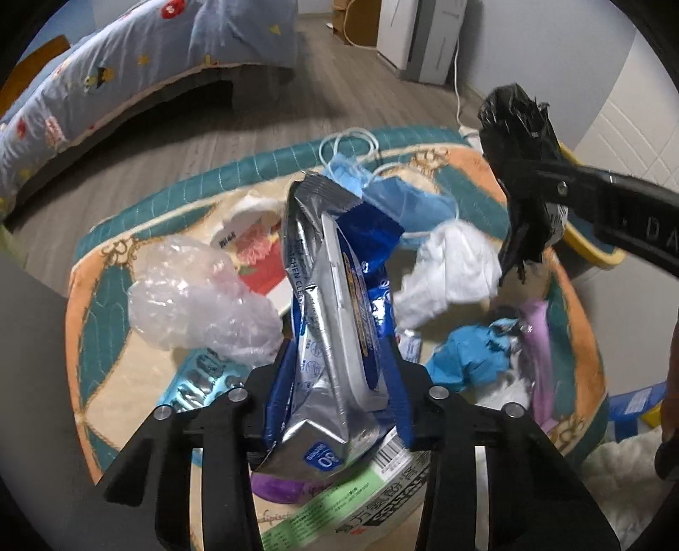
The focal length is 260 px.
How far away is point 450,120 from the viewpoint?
72.4 cm

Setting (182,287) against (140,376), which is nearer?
(182,287)

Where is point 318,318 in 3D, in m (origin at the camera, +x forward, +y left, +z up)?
(0.097, 0.008, -0.015)

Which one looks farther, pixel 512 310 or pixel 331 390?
pixel 512 310

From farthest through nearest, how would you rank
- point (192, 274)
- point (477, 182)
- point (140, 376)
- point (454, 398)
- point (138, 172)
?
point (138, 172) > point (477, 182) > point (140, 376) > point (192, 274) > point (454, 398)

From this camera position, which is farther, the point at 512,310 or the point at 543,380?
the point at 512,310

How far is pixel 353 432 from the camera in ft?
0.27

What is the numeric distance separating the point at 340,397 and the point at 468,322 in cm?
13.5

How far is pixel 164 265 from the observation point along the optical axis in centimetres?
12.3

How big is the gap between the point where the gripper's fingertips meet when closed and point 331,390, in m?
0.04

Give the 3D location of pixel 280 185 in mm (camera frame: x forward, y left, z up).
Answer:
(220, 54, 84)

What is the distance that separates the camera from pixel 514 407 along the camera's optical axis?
0.06 meters

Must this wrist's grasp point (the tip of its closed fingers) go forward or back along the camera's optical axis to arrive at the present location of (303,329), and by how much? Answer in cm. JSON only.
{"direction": "back", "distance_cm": 2.6}

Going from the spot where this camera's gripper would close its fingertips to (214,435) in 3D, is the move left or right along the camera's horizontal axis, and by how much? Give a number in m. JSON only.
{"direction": "left", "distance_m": 0.033}

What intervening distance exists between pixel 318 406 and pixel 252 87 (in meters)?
0.87

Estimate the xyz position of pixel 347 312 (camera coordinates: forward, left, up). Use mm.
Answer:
(100, -3, -13)

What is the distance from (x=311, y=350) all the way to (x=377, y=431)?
43 millimetres

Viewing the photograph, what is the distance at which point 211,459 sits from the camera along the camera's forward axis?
0.05 m

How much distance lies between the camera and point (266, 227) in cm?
17.4

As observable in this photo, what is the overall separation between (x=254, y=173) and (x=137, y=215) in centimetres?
13.0

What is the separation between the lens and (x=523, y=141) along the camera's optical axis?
8.6 centimetres

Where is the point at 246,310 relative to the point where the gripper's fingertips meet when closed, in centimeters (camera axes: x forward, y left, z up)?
(0.4, 5.0, 1.8)

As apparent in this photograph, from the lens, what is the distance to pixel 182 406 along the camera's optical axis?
0.14 metres

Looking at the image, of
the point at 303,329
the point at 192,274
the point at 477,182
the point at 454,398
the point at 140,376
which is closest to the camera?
the point at 454,398

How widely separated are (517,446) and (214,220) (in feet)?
0.80

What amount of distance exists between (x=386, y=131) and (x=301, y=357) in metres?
0.25

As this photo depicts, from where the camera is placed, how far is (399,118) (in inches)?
27.27
